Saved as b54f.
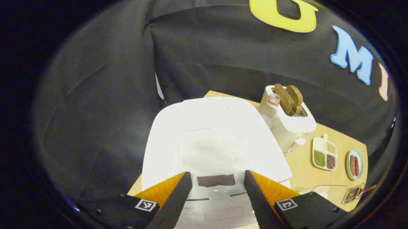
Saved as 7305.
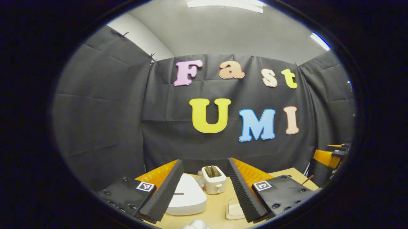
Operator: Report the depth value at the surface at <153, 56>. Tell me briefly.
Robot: About 102.6 centimeters.
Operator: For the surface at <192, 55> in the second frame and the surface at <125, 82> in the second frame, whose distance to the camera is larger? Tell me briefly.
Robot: The surface at <192, 55> in the second frame is more distant.
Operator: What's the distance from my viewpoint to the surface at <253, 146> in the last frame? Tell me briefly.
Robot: 77.0 centimeters or so.
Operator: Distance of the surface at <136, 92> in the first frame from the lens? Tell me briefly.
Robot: That's 60.5 centimeters.
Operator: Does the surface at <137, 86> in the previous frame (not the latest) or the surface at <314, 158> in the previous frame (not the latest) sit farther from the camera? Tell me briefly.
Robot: My answer is the surface at <137, 86> in the previous frame (not the latest).
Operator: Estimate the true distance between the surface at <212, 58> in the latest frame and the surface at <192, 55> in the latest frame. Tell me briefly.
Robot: It comes to 24.1 centimeters.
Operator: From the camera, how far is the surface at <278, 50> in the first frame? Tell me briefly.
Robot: That's 38.0 centimeters.
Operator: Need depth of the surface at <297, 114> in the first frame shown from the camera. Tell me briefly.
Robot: About 29.3 centimeters.
